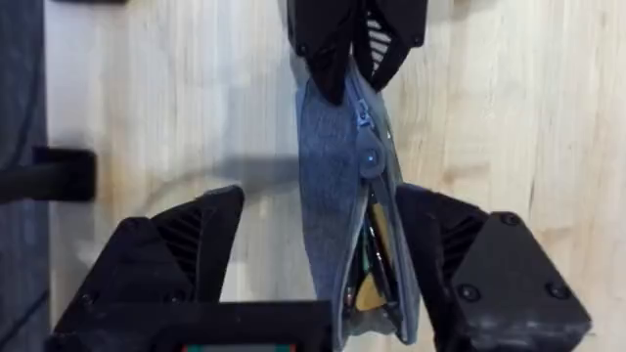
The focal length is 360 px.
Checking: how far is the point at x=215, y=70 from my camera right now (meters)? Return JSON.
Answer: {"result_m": 0.318}
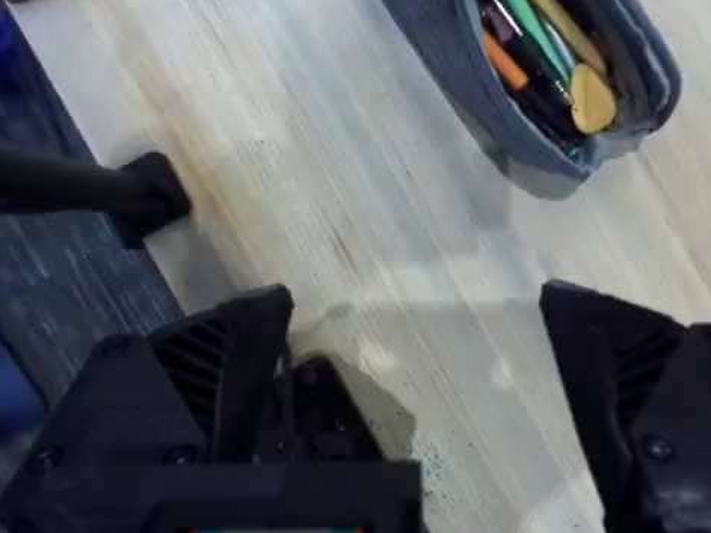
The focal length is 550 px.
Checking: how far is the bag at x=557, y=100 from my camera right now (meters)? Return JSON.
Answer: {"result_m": 0.318}
